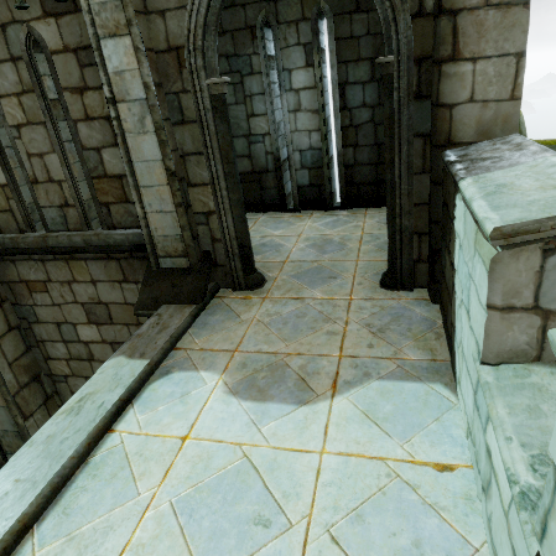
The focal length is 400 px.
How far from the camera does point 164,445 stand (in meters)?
3.16

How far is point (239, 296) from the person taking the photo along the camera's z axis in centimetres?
511

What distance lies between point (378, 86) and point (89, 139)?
467 centimetres

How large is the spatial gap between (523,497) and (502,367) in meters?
0.76

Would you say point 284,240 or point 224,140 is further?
point 284,240

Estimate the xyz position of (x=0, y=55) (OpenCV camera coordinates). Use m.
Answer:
(-3.33, -2.71, 4.90)

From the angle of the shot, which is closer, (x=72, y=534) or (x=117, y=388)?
(x=72, y=534)

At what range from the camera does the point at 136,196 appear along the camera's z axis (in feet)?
15.8

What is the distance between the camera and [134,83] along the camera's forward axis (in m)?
4.21

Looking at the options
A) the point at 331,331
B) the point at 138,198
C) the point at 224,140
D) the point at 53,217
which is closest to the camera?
the point at 331,331

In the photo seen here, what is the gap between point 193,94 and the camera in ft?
13.7

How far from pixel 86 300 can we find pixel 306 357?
13.5 feet

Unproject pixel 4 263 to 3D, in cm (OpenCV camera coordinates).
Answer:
(-419, -26, 644)

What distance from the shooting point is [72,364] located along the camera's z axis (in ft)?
23.5

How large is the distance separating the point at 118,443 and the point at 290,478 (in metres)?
1.41

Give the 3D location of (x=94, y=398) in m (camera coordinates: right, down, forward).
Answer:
(-1.57, 1.03, 3.64)

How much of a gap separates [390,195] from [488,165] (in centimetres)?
156

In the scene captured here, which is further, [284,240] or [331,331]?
[284,240]

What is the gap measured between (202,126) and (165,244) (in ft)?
5.08

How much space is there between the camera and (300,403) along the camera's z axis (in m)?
3.31

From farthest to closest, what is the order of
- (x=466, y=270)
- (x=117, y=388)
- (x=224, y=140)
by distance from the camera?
(x=224, y=140) → (x=117, y=388) → (x=466, y=270)

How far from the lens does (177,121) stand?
4472mm

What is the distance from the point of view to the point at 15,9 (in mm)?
4593
